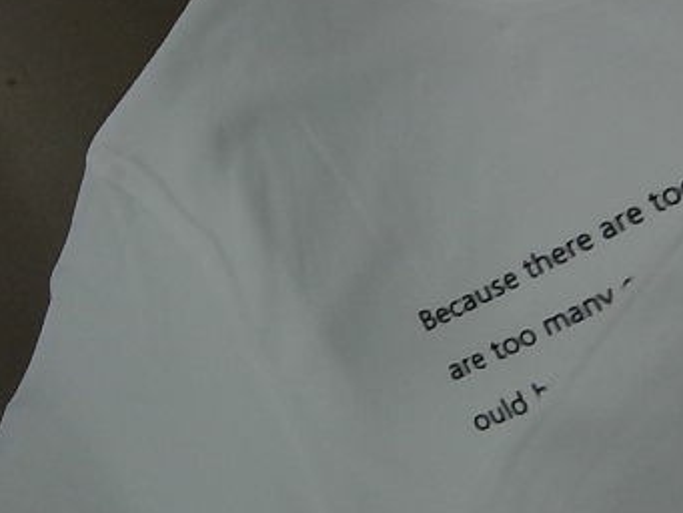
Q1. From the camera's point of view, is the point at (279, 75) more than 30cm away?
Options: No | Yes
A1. Yes

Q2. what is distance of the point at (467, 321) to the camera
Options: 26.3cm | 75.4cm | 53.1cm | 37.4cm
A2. 37.4cm

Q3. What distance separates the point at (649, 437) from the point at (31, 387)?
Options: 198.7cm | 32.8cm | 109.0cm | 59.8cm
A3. 32.8cm

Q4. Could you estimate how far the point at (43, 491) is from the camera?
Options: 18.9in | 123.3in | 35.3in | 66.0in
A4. 18.9in

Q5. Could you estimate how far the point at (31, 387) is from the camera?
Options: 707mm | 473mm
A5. 473mm

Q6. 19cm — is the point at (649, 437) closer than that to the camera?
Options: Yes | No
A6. No

